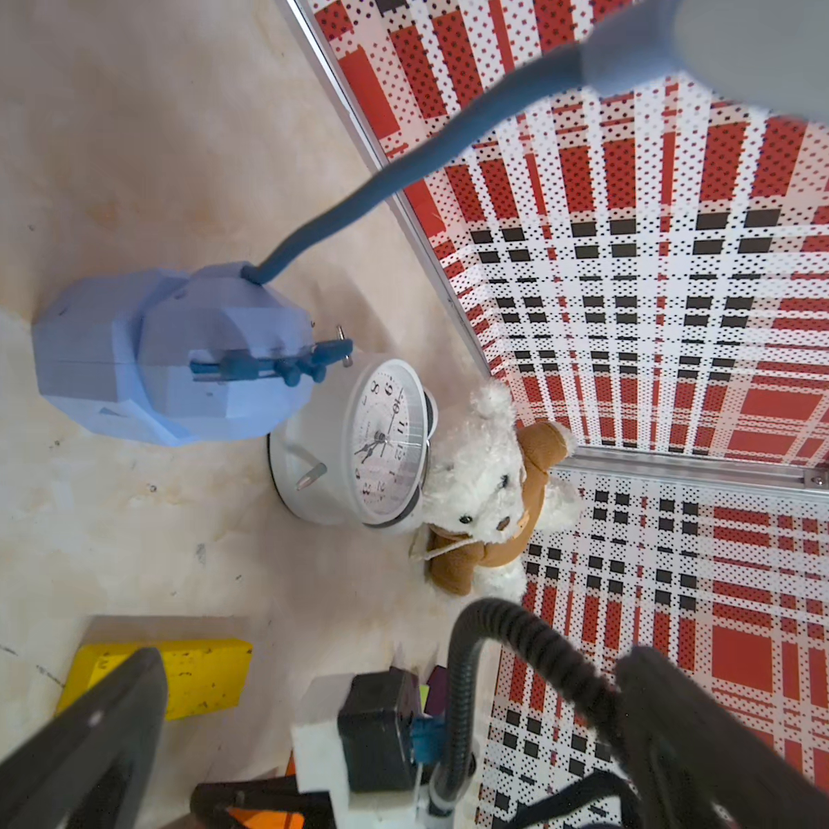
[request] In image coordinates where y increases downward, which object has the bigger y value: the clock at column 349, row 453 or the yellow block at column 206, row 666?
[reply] The yellow block.
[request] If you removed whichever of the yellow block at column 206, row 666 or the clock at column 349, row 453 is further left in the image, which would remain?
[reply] The clock.
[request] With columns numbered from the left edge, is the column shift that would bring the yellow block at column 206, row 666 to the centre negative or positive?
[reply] Positive.
